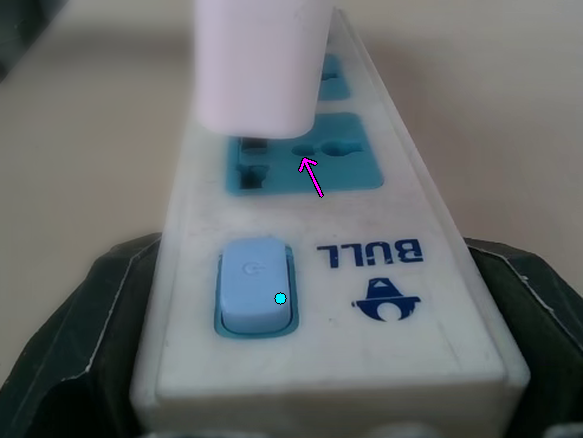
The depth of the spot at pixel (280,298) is 7.1 centimeters.
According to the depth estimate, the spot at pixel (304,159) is 10.1 centimeters from the camera.
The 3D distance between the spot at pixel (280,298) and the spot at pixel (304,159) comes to 3.9 centimeters.
